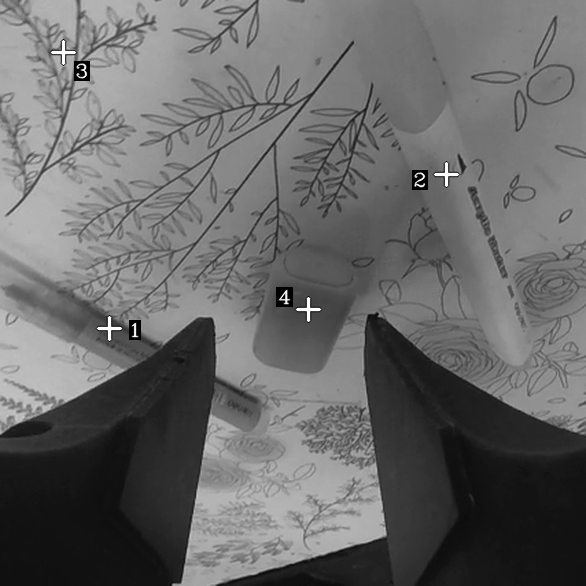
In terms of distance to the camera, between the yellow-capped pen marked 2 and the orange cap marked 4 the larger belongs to the orange cap.
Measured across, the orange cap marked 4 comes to 2 cm.
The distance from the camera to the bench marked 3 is 12 cm.
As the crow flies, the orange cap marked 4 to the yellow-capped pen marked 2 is 5 cm.
